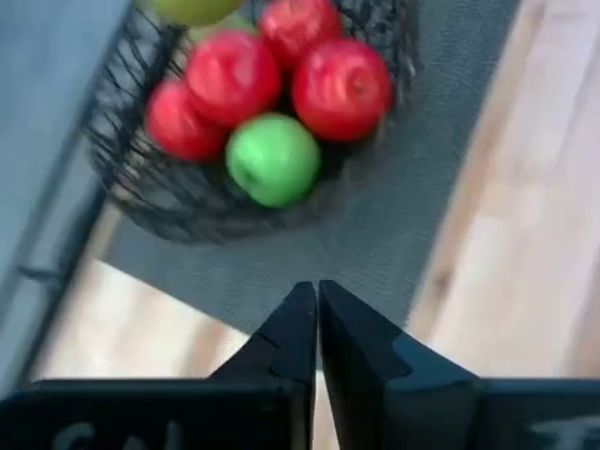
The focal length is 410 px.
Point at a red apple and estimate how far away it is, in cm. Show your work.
Position in the image: (343, 88)
Edges: (307, 126), (379, 53)
Apparent span = sqrt((379 - 307)**2 + (126 - 53)**2) = 103 px
Physical span ~ 8.0 cm
Distance from the camera = focal length * physical span / apparent span = 410 * 8.0 / 103 = 31.8 cm
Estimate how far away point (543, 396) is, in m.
0.035
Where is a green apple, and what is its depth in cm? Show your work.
Position in the image: (274, 149)
Edges: (241, 126), (306, 191)
Apparent span = sqrt((306 - 241)**2 + (191 - 126)**2) = 92 px
Physical span ~ 8.0 cm
Distance from the camera = focal length * physical span / apparent span = 410 * 8.0 / 92 = 35.7 cm
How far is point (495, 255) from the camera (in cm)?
32.1
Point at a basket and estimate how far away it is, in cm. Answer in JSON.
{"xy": [181, 199], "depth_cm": 43.3}
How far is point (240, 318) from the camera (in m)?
0.398
